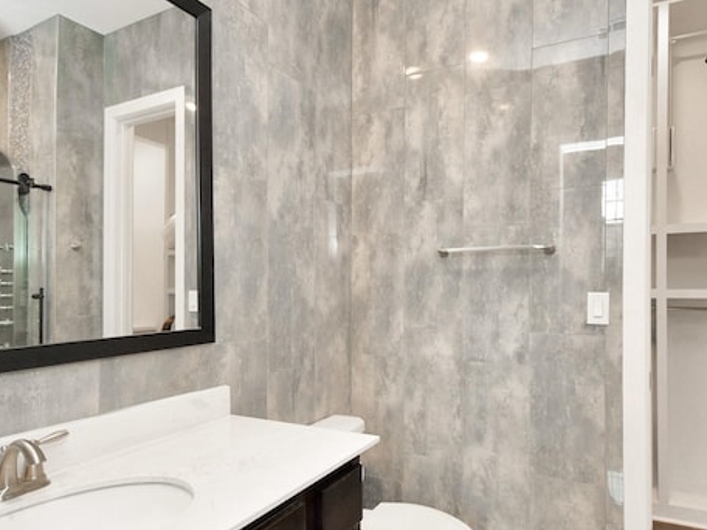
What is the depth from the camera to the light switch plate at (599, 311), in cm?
167.2
